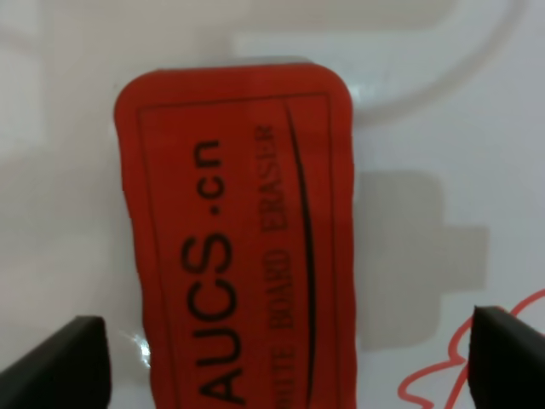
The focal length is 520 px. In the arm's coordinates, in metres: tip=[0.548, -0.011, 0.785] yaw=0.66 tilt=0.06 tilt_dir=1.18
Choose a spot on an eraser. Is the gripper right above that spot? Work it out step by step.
Eraser: pixel (234, 239)
Going straight down, the gripper lands at: (281, 314)
Gap right in the picture: about -0.011 m
Gap up in the picture: about 0.019 m
Picture right, in the arm's axes = (cos(yaw), sin(yaw)) = (cos(0.66), sin(0.66)) = (0.790, 0.613)
Picture up, in the arm's axes = (-sin(yaw), cos(yaw)) = (-0.613, 0.790)
Move = gap right * picture right + gap up * picture up = -0.011 * (0.790, 0.613) + 0.019 * (-0.613, 0.790) = (-0.020, 0.008) m
Goal = tip + move = (0.548, -0.011) + (-0.020, 0.008) = (0.528, -0.003) m
Distance to move = sqrt((-0.020)^2 + 0.008^2) = 0.022 m
Lined up (within 0.02 m)? 0.022 >= 0.02, so no
